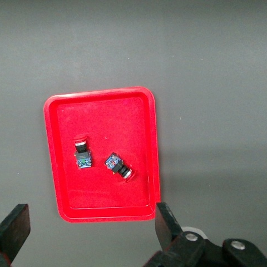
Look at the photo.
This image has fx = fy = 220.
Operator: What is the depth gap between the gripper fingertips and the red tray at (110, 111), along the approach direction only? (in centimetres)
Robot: about 37.7 centimetres
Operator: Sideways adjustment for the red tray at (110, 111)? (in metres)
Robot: 0.020 metres right
